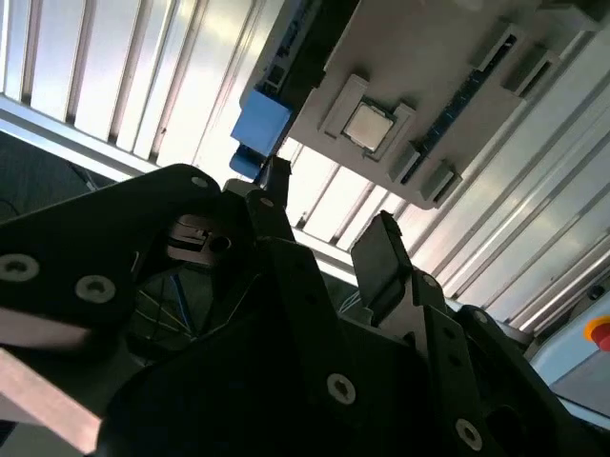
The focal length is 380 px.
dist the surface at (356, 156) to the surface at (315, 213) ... 7.6 centimeters
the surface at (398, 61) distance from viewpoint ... 30.1 centimeters
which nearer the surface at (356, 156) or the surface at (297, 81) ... the surface at (297, 81)
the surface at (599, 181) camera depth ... 35.4 centimeters
